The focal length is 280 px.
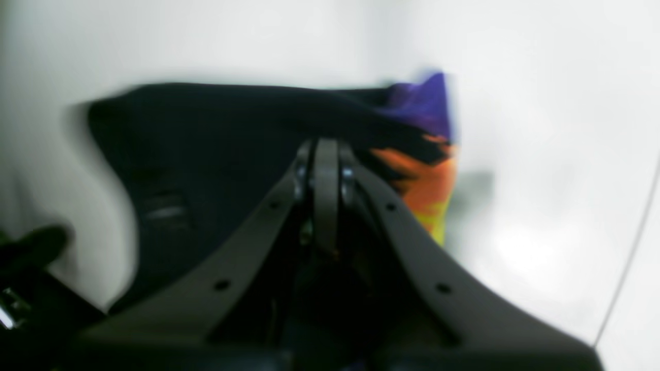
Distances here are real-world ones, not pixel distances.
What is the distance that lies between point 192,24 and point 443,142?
19.5 cm

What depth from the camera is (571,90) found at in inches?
4.84

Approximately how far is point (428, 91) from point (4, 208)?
2.156ft

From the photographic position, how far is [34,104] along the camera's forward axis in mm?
340

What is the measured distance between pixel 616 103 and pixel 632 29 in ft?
0.093

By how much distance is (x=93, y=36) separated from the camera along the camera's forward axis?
0.854ft

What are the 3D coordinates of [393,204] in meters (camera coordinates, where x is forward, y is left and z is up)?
(0.084, -0.019, -0.006)

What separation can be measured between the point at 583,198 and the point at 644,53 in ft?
0.204

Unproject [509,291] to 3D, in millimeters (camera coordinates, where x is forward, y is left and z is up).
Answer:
(150, -96, -56)

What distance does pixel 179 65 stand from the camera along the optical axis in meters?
0.220

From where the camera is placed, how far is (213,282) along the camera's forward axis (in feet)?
0.192

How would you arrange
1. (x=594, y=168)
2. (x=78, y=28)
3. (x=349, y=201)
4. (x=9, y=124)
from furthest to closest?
1. (x=9, y=124)
2. (x=78, y=28)
3. (x=594, y=168)
4. (x=349, y=201)

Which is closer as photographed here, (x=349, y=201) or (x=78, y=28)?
(x=349, y=201)

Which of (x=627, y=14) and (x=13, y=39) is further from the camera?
(x=13, y=39)

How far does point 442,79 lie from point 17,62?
1.607 ft

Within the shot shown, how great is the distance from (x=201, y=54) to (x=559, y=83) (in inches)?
8.65

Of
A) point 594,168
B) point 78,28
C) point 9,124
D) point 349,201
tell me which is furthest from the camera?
point 9,124

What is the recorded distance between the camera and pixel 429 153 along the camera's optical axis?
0.143 meters

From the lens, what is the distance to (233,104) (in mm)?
190

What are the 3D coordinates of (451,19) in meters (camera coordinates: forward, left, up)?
(0.136, -0.059, 0.080)

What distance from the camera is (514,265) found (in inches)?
5.79

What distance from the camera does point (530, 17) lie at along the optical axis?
0.402 feet

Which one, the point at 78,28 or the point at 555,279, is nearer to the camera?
the point at 555,279
